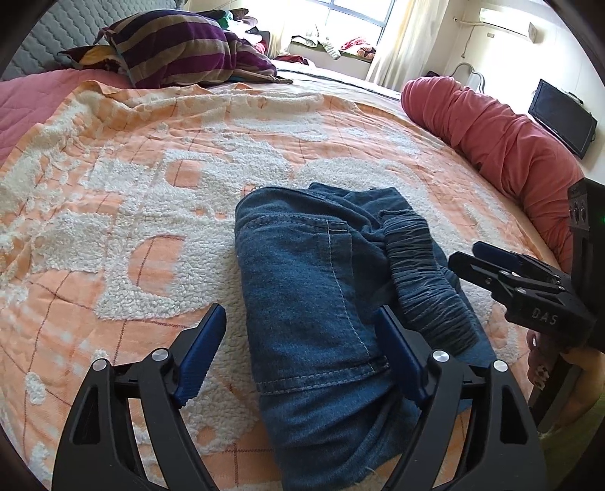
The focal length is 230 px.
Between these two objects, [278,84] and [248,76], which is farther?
[278,84]

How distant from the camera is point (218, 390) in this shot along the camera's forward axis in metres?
0.11

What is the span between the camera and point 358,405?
7.8 centimetres

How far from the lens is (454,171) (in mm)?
467

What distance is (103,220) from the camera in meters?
0.16

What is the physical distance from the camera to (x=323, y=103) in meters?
0.48

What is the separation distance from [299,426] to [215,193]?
0.21 meters

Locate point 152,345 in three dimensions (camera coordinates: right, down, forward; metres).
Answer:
(-0.091, 0.060, 0.114)

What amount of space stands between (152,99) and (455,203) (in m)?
0.59

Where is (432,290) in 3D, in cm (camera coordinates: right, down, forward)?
(7.3, 2.3, 11.3)

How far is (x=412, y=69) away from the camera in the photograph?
2.01 metres

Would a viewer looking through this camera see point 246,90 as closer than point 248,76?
Yes

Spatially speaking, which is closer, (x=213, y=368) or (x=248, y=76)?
(x=213, y=368)

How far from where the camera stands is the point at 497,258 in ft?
0.56

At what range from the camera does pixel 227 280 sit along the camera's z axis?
16.0 cm

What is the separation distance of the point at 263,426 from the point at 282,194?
0.15 meters

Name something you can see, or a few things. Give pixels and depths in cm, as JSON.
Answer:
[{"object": "orange bedspread", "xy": [113, 211], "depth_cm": 17.2}]

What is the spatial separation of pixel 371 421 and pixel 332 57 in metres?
2.94
